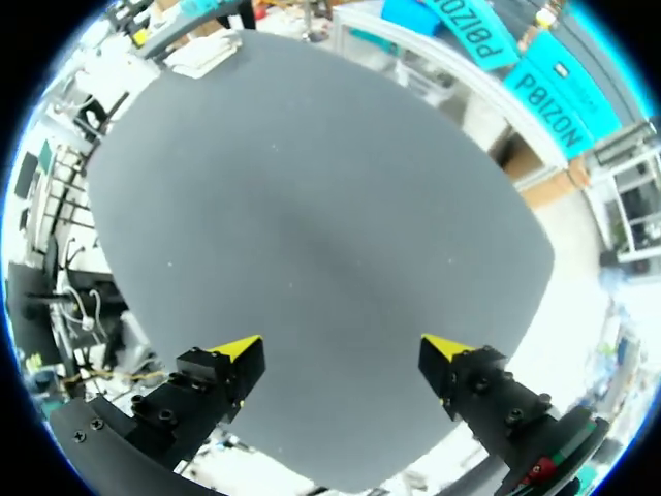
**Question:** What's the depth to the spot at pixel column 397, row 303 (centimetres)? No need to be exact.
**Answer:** 29 cm

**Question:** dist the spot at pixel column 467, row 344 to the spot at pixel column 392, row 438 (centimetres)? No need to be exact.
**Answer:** 20 cm

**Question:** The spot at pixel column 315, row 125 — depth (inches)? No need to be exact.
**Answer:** 12 in

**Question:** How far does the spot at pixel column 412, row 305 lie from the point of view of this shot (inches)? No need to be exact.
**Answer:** 11 in

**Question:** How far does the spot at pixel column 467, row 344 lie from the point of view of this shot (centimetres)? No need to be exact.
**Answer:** 29 cm

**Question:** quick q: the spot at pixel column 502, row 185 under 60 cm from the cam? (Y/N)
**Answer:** Y

